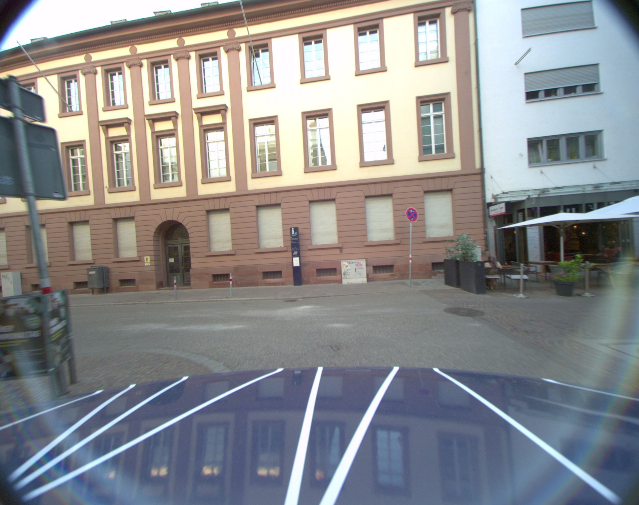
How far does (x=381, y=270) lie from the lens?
10784mm

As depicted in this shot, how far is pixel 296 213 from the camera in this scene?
11.0m

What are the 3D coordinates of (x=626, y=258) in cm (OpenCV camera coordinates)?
(1304, 16, 958)

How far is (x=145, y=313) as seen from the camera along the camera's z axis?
7.98 metres

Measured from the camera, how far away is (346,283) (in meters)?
10.4

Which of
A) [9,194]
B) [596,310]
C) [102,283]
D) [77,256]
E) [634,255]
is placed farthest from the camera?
[77,256]

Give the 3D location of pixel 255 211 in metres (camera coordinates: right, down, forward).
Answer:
(-3.26, -2.16, 11.23)

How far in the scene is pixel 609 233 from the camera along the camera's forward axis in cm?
1027

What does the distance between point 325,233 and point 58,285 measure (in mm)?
15189

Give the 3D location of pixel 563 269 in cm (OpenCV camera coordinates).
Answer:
(672, 41, 621)

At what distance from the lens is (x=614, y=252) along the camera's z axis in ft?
31.9

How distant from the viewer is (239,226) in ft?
37.2

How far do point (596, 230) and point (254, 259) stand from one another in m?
16.9

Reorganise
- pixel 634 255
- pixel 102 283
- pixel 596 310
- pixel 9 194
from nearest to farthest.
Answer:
1. pixel 9 194
2. pixel 596 310
3. pixel 634 255
4. pixel 102 283

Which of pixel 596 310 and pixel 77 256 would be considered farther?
pixel 77 256

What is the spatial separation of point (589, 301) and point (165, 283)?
1705cm

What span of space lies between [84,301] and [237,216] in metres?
8.52

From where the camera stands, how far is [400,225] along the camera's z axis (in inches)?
412

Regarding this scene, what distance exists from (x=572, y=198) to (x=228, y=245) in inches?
627

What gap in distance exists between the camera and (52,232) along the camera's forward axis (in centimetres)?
1247

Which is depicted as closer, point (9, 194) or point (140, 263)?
point (9, 194)

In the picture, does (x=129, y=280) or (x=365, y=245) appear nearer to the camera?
(x=365, y=245)

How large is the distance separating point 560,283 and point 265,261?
10688 millimetres
